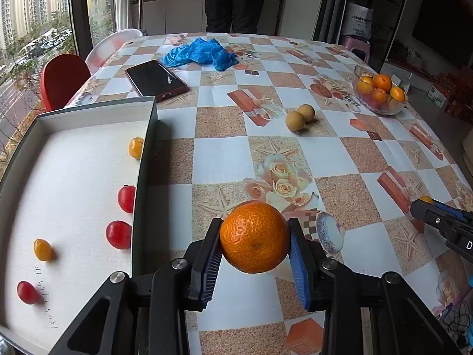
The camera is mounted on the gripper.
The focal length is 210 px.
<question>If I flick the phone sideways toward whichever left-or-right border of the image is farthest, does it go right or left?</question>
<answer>right</answer>
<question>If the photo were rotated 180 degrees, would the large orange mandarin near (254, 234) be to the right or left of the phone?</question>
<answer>left</answer>
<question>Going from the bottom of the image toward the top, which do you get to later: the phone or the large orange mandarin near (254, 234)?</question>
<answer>the phone</answer>
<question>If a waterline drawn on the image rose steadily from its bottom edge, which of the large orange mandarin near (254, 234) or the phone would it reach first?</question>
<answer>the large orange mandarin</answer>
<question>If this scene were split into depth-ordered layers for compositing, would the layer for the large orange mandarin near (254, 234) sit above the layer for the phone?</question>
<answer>yes</answer>
